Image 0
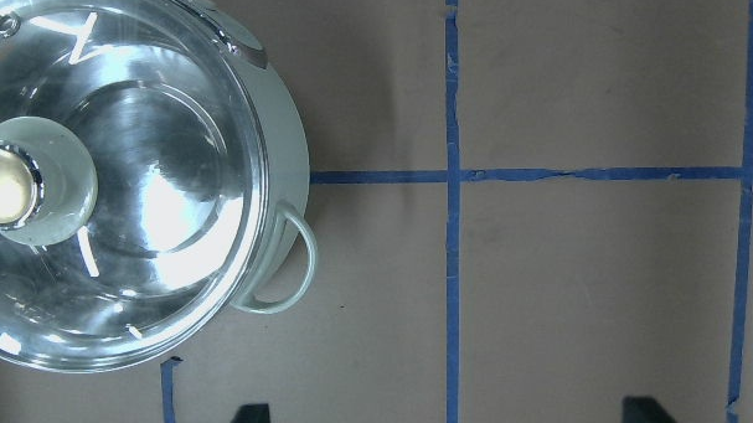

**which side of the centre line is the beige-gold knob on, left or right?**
left

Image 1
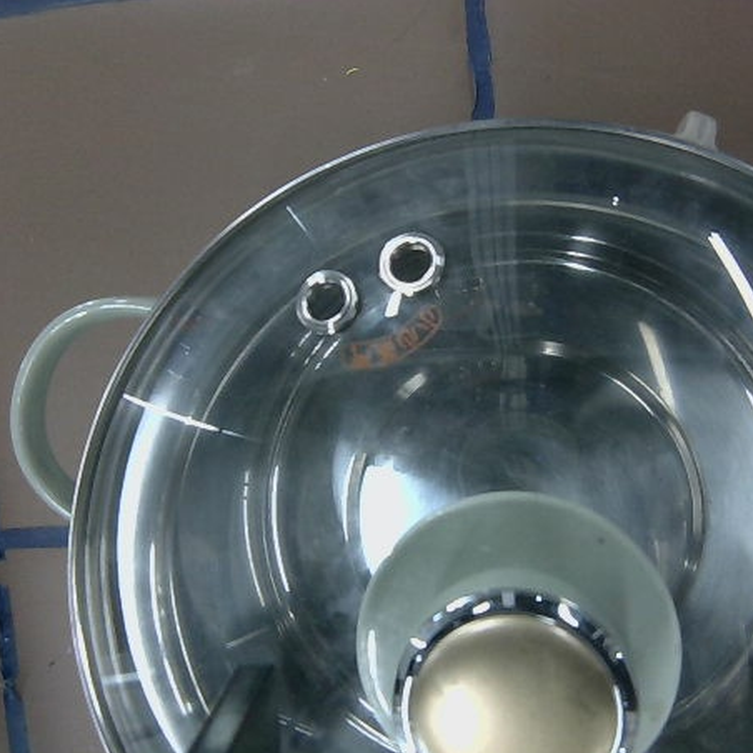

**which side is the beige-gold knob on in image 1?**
right

